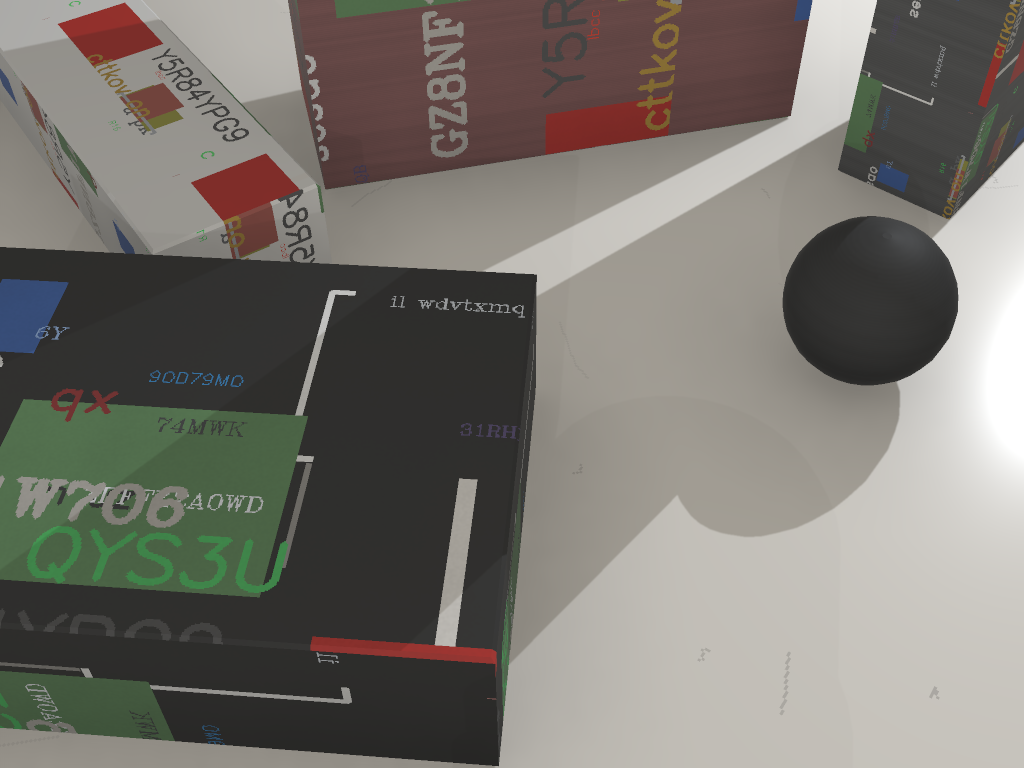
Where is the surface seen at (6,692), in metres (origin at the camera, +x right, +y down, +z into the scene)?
(-0.100, 0.061, 0.240)

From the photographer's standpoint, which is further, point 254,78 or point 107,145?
point 254,78

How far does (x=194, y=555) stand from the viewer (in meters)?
0.231

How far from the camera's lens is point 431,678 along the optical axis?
0.221 meters

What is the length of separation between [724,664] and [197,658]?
0.111m

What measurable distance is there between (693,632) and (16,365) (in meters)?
0.160

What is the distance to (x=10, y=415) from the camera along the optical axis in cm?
25.6

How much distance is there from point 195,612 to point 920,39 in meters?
0.246

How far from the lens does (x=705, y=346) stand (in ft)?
1.073

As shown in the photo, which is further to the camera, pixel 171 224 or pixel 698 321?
pixel 698 321

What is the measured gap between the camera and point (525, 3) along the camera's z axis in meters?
0.345

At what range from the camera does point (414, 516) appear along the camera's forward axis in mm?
237

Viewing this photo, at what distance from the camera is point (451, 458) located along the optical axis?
247 millimetres

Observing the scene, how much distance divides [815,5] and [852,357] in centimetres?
20.6

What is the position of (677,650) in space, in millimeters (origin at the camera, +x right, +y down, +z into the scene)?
(36, 58, 264)

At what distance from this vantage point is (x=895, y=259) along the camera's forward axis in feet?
0.945

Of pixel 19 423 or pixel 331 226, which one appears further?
pixel 331 226

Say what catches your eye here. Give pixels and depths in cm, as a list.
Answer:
- ball (870, 300): 28.7 cm
